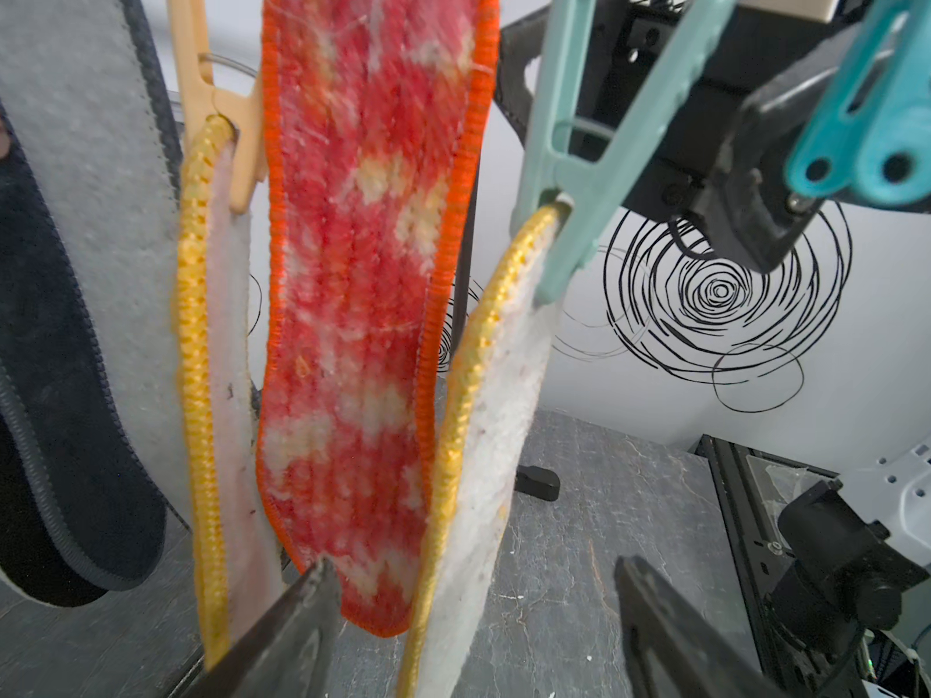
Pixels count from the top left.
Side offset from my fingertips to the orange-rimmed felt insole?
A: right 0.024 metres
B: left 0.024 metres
B
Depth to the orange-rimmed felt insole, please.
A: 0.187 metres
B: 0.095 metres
B
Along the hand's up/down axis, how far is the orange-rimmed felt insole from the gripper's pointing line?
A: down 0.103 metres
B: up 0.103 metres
B
